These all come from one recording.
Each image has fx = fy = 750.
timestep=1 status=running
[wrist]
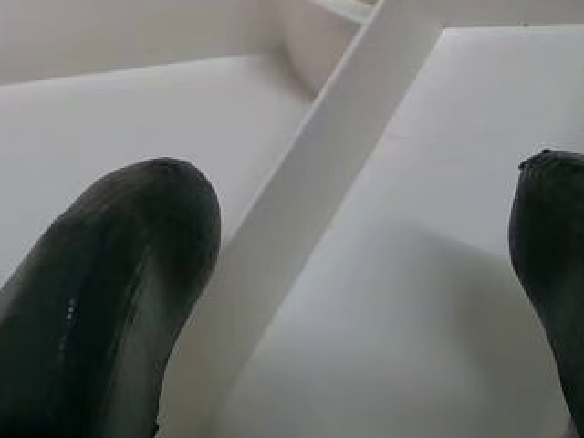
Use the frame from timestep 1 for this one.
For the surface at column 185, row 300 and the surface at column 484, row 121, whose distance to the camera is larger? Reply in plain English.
Comparing how far the surface at column 185, row 300 and the surface at column 484, row 121 are from the camera, the farther is the surface at column 484, row 121.
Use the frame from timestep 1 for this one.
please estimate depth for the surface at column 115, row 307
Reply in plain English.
From the lens, the surface at column 115, row 307 is about 68 millimetres away.
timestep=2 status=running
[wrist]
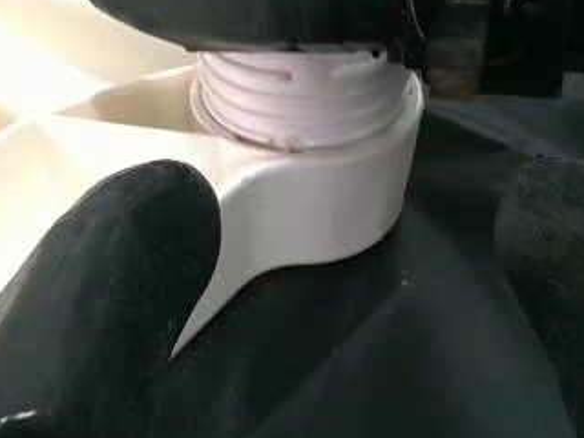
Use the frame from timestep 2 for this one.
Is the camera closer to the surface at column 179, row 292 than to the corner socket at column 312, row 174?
yep
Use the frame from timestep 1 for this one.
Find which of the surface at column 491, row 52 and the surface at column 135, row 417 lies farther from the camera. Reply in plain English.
Of the surface at column 491, row 52 and the surface at column 135, row 417, the more remote from the camera is the surface at column 491, row 52.
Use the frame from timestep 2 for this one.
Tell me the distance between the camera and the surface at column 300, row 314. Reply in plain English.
The distance from the camera to the surface at column 300, row 314 comes out to 162 millimetres.
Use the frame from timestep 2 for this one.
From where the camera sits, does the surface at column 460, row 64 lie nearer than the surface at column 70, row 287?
nope
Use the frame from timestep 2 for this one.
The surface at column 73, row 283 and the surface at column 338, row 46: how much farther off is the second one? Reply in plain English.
Along the optical axis, the surface at column 338, row 46 lies beyond the surface at column 73, row 283 by 45 millimetres.
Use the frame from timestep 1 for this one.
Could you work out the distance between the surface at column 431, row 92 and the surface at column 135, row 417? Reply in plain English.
Going straight from the surface at column 431, row 92 to the surface at column 135, row 417 covers 103 millimetres.
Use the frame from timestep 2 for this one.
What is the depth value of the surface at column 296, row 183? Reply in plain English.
The range from the camera to the surface at column 296, row 183 is 150 millimetres.
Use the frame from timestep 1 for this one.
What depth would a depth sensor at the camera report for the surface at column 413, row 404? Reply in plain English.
The distance from the camera to the surface at column 413, row 404 is 119 millimetres.
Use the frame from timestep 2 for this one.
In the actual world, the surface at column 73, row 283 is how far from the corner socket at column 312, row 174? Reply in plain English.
The corner socket at column 312, row 174 lies at a distance from the surface at column 73, row 283 of about 86 millimetres.
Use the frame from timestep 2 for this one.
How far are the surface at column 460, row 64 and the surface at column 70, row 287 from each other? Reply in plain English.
A string stretched from the surface at column 460, row 64 to the surface at column 70, row 287 would measure 71 millimetres.
